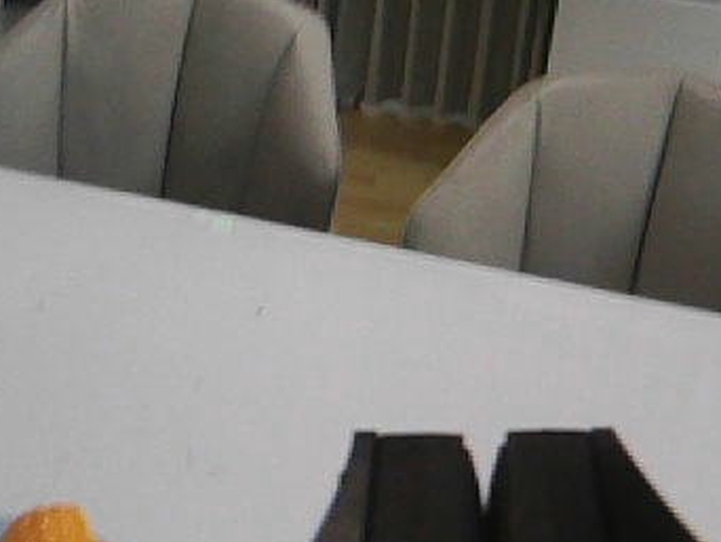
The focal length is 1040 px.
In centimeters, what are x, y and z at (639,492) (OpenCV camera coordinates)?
(2.8, 2.2, 10.3)

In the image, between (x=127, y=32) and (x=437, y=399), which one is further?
(x=127, y=32)

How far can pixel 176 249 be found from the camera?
0.969m

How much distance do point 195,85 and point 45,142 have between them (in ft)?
0.633

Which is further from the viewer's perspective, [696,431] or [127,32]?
[127,32]

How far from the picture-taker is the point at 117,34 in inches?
52.00

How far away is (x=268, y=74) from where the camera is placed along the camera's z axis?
1273mm

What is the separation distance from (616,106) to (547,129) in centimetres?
8.1

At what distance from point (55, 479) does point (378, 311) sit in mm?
322

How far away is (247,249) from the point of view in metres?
0.983

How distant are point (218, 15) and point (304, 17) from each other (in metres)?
0.107

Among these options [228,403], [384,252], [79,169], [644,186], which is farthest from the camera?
[79,169]

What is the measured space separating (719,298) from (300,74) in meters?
0.556

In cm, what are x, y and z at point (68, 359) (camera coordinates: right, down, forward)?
(-20.6, 6.2, 77.3)

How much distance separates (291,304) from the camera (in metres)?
0.885

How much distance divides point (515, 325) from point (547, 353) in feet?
0.162

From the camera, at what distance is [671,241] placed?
1093mm

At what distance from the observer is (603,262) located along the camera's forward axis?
1.107m

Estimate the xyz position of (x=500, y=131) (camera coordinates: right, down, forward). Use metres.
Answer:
(0.151, -0.151, 1.111)

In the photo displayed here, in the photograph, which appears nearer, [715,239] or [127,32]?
[715,239]

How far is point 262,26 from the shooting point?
1.294 m

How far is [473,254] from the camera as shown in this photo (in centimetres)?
109.5

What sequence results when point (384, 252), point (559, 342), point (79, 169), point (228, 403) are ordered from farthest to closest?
point (79, 169) → point (384, 252) → point (559, 342) → point (228, 403)
